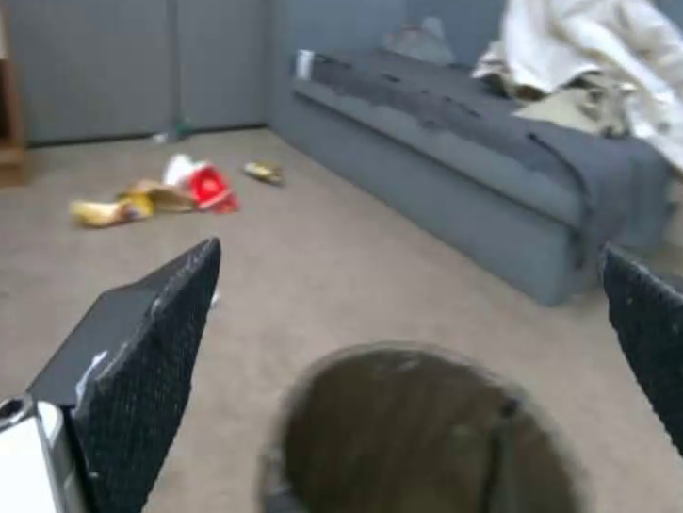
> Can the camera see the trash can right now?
Yes.
